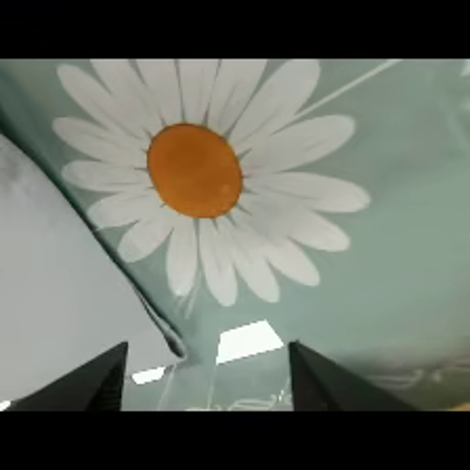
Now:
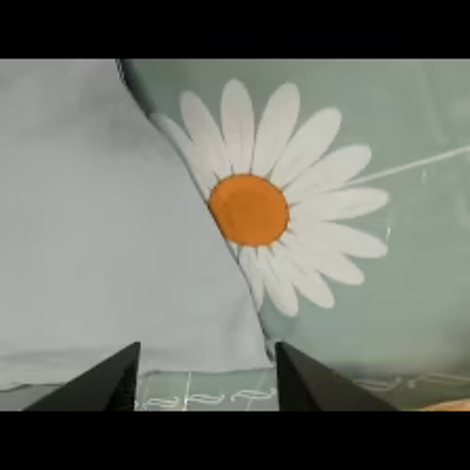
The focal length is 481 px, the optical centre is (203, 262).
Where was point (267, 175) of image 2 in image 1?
[203, 121]
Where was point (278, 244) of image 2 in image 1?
[234, 209]
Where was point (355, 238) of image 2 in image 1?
[325, 187]
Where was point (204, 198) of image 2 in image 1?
[141, 164]
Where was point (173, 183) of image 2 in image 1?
[105, 152]
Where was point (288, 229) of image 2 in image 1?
[245, 190]
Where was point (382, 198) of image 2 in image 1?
[347, 127]
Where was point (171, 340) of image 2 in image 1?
[146, 344]
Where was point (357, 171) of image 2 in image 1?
[309, 94]
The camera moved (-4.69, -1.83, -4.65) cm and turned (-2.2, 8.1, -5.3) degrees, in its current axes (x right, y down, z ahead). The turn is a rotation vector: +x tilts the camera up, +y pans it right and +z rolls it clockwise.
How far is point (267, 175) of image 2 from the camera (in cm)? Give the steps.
In image 1: (203, 121)
Lens distortion: small
Without the rotation = (203, 121) rotated by (2.2, -8.1, 5.3) degrees = (148, 97)
Shift in x = 148 - 267 = -119 px
Pixels from centre = 148 - 203 = -55 px
Depth = (focal length · move right - pixels from centre · move ahead) / shift = (481 · (-4.69) - (-55) · (-4.65)) / (-119) = (-2255.89 - 255.75) / (-119) = -2511.64 / (-119) = 21.1 cm
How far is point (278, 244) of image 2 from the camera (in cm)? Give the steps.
In image 1: (234, 209)
Lens distortion: small
Without the rotation = (234, 209) rotated by (2.2, -8.1, 5.3) degrees = (172, 190)
Shift in x = 172 - 278 = -106 px
Pixels from centre = 172 - 203 = -31 px
Depth = (focal length · move right - pixels from centre · move ahead) / shift = (481 · (-4.69) - (-31) · (-4.65)) / (-106) = (-2255.89 - 144.15) / (-106) = -2400.04 / (-106) = 22.6 cm
